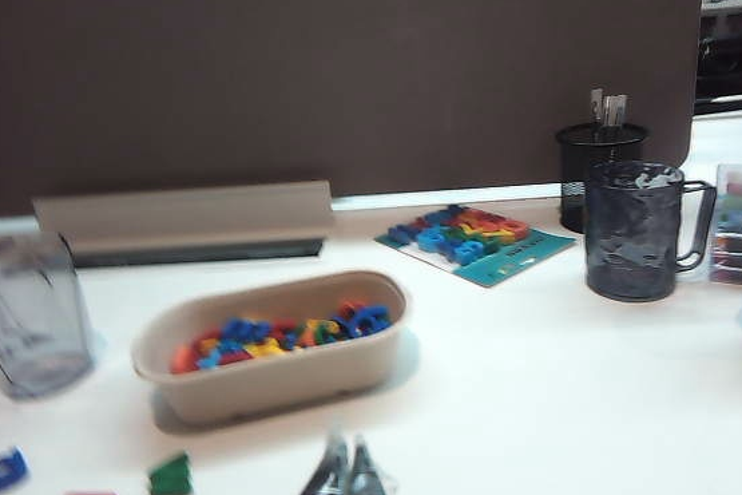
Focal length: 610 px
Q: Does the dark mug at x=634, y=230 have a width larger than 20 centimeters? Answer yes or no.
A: No.
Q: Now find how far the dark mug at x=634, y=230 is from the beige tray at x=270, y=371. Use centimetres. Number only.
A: 29.3
